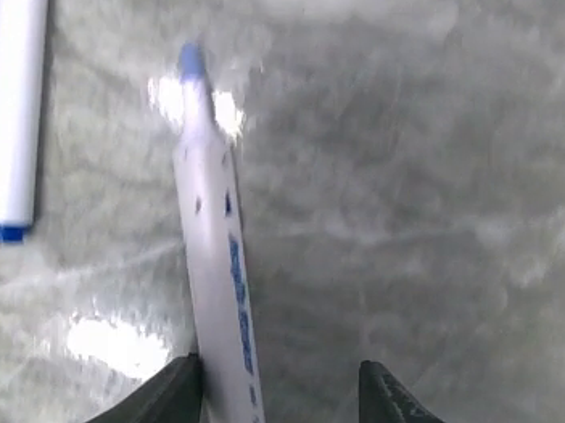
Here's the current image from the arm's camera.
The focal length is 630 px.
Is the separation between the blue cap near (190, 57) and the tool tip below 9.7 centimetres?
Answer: Yes
